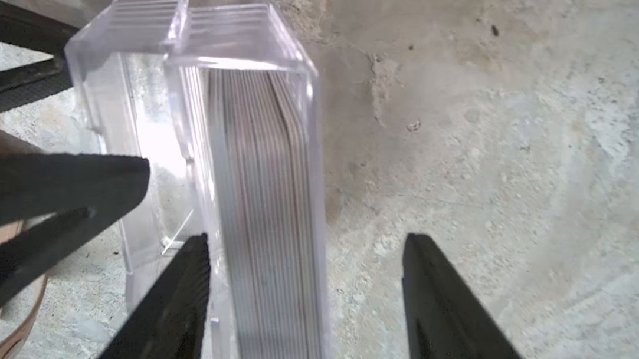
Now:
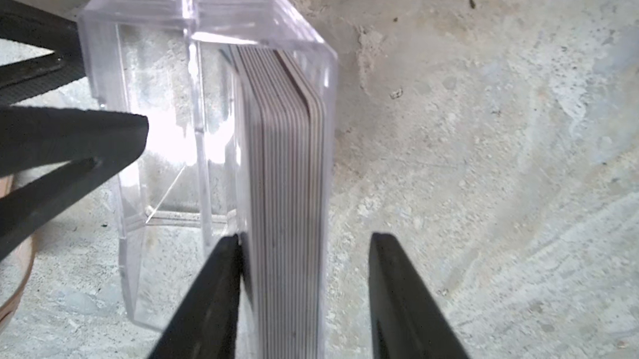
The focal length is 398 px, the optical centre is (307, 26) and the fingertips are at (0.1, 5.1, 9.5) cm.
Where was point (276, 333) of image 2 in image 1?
out of view
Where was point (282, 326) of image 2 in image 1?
out of view
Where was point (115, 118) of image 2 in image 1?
[111, 161]
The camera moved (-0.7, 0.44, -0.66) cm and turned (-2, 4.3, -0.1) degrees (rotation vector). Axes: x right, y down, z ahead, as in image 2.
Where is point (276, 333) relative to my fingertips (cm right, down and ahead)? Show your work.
In image 1: out of view, so can't triangulate
Depth by eye ≈ 8.9 cm
Right of the camera ≈ -0.7 cm
Down from the camera ≈ 6.4 cm
Offset = (right, down, depth) - fingertips = (-0.7, 6.4, 8.9) - (0.1, 5.1, 9.5) = (-0.8, 1.3, -0.6) cm
Between the fingers? yes
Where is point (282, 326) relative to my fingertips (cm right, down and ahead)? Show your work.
In image 1: out of view, so can't triangulate
Depth by eye ≈ 8.9 cm
Right of the camera ≈ -0.5 cm
Down from the camera ≈ 6.3 cm
Offset = (right, down, depth) - fingertips = (-0.5, 6.3, 8.9) - (0.1, 5.1, 9.5) = (-0.6, 1.2, -0.6) cm
Between the fingers? yes
